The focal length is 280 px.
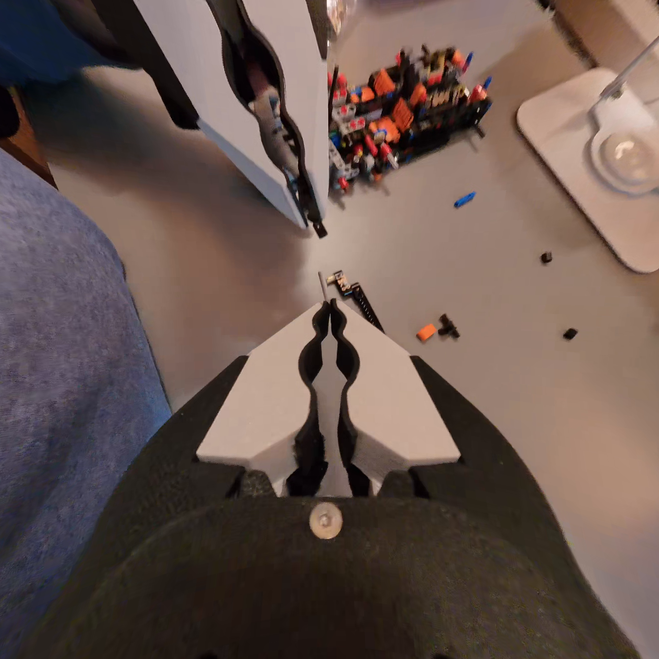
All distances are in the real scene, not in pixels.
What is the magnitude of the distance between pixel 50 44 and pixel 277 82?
0.672ft

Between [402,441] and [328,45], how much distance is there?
1.312 feet

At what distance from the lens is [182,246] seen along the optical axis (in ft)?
0.766

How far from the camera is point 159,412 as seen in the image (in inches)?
7.48

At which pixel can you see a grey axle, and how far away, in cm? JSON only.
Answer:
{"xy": [322, 285], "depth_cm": 24.0}

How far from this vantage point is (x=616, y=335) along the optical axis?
268 mm

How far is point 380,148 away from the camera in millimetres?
250

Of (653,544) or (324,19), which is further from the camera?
(653,544)

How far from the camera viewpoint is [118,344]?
0.560 ft

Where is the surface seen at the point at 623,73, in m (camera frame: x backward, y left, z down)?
(-0.282, -0.299, -0.260)

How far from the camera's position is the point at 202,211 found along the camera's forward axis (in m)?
0.242

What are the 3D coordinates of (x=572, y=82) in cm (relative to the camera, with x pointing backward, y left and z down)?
(-32.3, -28.4, -28.9)

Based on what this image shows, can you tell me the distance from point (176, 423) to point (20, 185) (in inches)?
7.74

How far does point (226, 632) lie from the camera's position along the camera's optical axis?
0.124ft

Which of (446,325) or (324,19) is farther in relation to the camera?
(446,325)

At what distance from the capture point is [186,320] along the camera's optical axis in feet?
0.729

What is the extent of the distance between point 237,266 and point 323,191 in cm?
12.1
